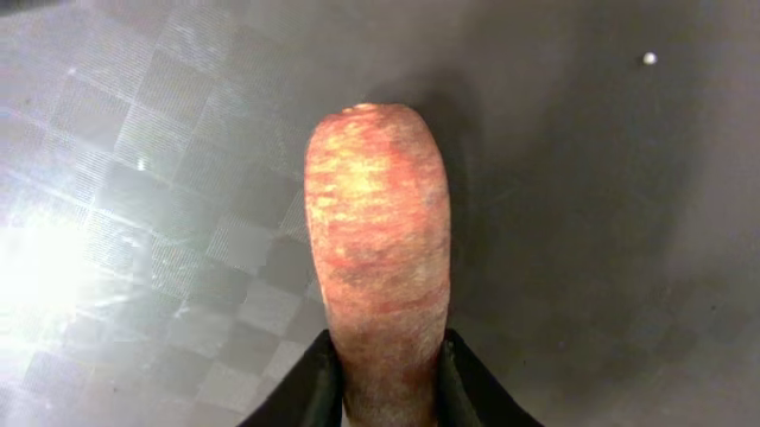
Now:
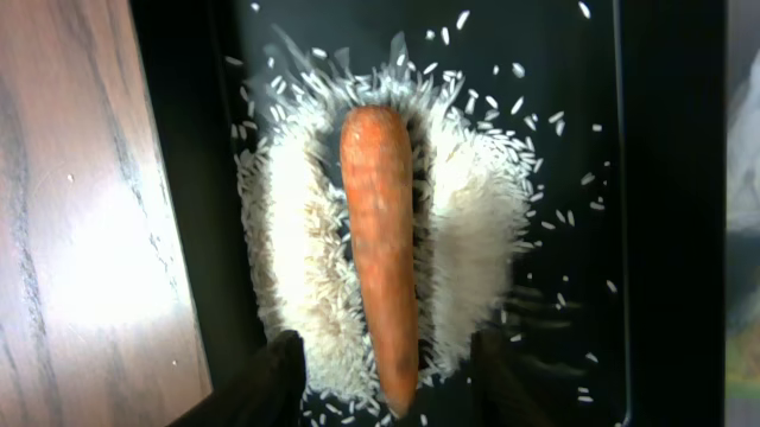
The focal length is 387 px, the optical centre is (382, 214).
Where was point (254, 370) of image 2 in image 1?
on the gripper
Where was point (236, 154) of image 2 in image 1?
out of view
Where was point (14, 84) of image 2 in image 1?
out of view
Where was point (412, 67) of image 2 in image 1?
out of view
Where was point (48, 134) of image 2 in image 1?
out of view
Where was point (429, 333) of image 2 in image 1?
out of view
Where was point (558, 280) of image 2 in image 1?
out of view
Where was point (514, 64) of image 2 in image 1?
out of view
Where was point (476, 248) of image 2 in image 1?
out of view
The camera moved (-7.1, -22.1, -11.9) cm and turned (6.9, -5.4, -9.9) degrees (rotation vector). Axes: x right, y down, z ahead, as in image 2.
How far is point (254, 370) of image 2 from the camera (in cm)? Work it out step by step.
In image 1: it moves with the camera, so can't triangulate
Estimated depth ≈ 7.1 cm
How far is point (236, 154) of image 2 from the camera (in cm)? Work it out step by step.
In image 1: out of view, so can't triangulate
Estimated depth ≈ 16.8 cm
